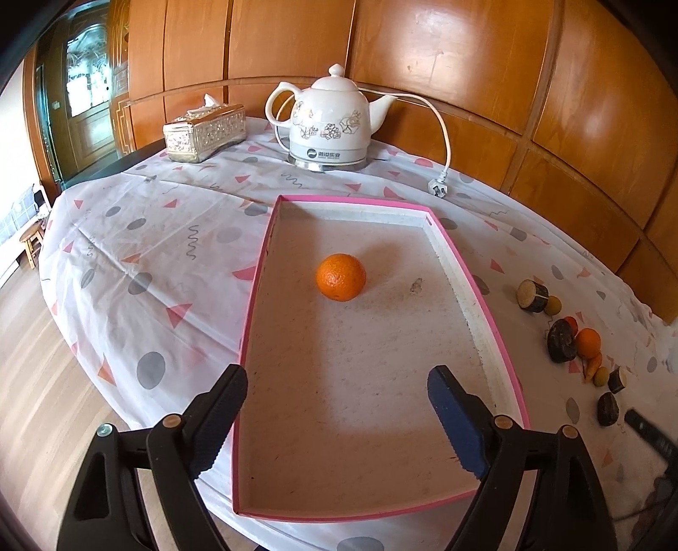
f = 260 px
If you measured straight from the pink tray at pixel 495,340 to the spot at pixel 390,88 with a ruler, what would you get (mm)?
Approx. 508 mm.

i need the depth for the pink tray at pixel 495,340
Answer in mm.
Approx. 180 mm.

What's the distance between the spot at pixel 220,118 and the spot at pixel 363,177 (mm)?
Approx. 347 mm.

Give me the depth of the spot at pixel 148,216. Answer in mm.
Approx. 295 mm.

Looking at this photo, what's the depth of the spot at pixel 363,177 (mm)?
Approx. 382 mm.

